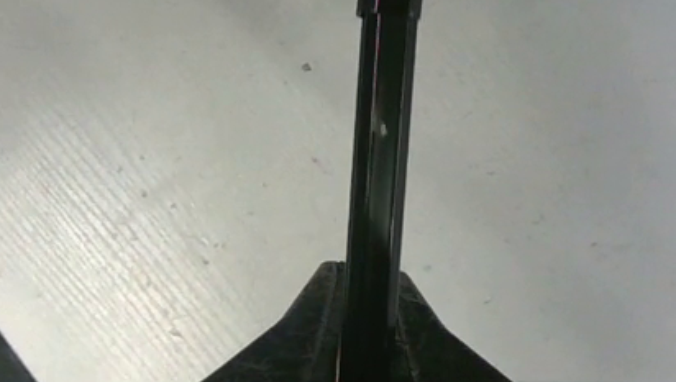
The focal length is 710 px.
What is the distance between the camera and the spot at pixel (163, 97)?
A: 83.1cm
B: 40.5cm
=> B
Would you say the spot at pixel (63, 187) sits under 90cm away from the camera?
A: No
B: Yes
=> B
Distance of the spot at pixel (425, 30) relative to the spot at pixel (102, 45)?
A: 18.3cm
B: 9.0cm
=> A
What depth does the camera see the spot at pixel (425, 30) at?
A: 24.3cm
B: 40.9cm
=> B
